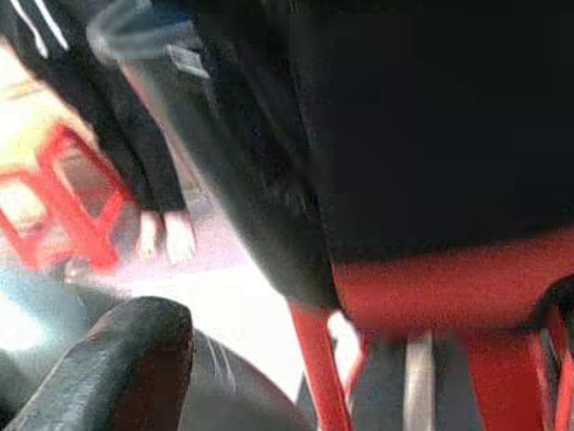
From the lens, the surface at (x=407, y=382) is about 918 millimeters away.
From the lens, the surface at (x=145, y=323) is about 82 millimeters away.
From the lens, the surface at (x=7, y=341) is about 279 millimeters away.
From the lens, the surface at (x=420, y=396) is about 896 millimeters away.
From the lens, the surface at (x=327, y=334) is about 702 millimeters away.
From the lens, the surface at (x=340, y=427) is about 787 millimeters away.
